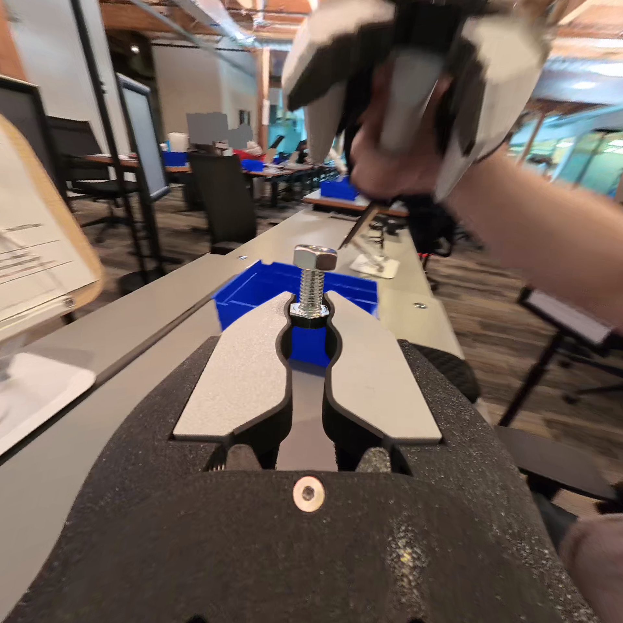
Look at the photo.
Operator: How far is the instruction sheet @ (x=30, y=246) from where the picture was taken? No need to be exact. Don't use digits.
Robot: Thirty centimetres.
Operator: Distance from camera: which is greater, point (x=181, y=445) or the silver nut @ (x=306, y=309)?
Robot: The silver nut @ (x=306, y=309).
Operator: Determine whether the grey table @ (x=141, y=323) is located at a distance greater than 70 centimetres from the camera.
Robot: No.
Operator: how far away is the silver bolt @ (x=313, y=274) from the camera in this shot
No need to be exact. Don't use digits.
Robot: Ten centimetres.
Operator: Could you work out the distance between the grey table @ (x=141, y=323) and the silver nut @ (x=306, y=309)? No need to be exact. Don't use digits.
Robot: Fifty-three centimetres.
